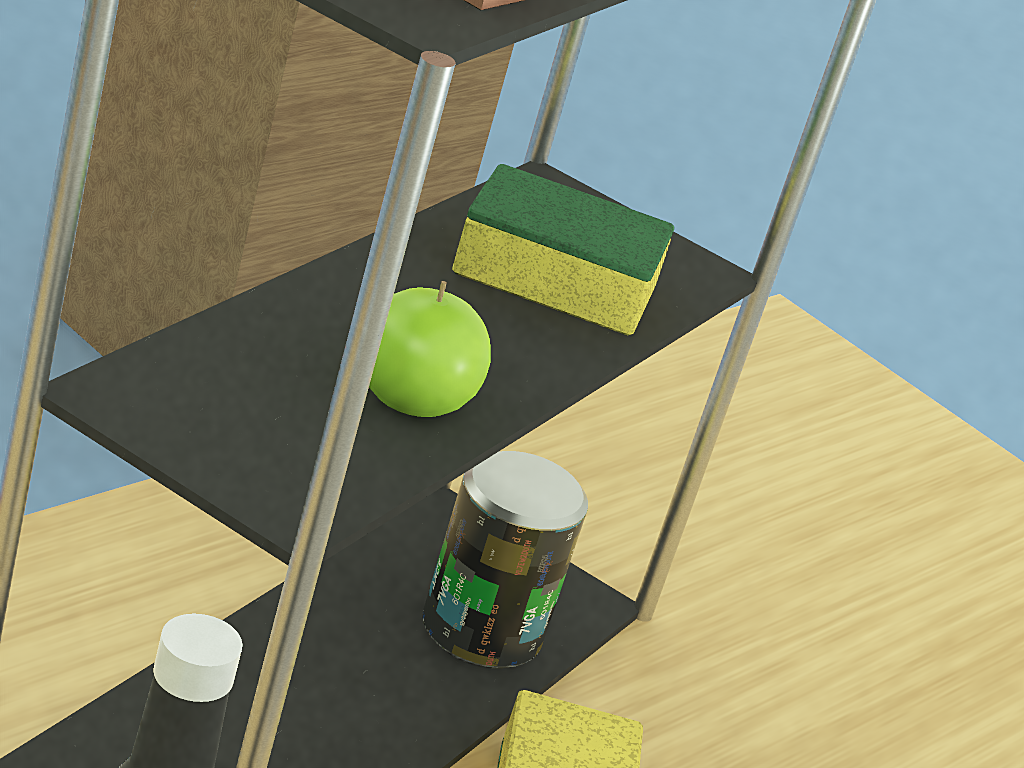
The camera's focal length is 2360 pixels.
pixel x=38, y=198-pixel x=614, y=716 closer to camera: Pixel x=614, y=716.
the can @ x=504, y=559 distance from the sponge @ x=563, y=248: 20 cm.
pixel x=38, y=198–pixel x=596, y=586 distance: 165 cm.
real distance pixel x=614, y=716 to pixel x=481, y=655: 10 cm.
the can @ x=504, y=559 observed depth: 134 cm.
distance between pixel x=409, y=714 and pixel x=739, y=45: 281 cm.
depth reading for the sponge @ x=563, y=248: 124 cm.
